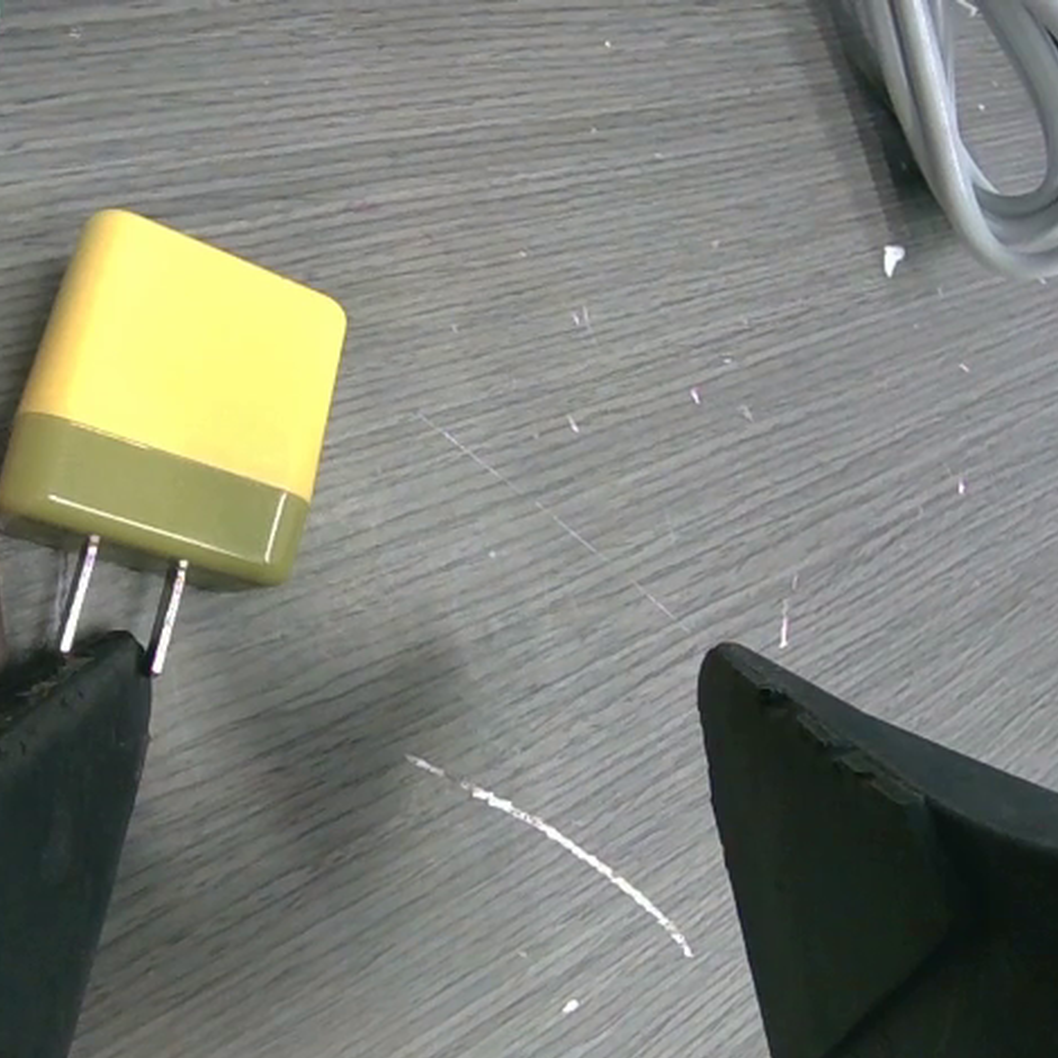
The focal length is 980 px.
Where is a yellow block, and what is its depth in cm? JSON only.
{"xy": [194, 347], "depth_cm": 13.3}
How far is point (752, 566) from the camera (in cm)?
21.8
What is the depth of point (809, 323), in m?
0.233
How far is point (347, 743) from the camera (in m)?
0.168
